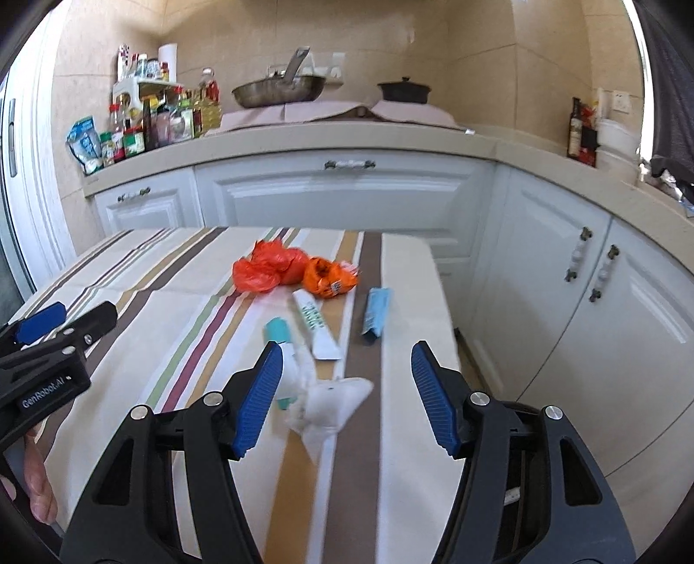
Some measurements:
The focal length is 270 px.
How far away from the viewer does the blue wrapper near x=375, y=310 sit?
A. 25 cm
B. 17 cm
A.
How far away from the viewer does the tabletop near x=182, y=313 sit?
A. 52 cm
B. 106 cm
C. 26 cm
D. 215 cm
C.
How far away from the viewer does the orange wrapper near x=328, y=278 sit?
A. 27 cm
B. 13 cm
A.
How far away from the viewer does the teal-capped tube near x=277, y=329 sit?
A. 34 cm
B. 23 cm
B.
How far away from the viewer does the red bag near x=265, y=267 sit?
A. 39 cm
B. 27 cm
B.
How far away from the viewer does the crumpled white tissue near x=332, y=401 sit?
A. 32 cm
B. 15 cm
B.
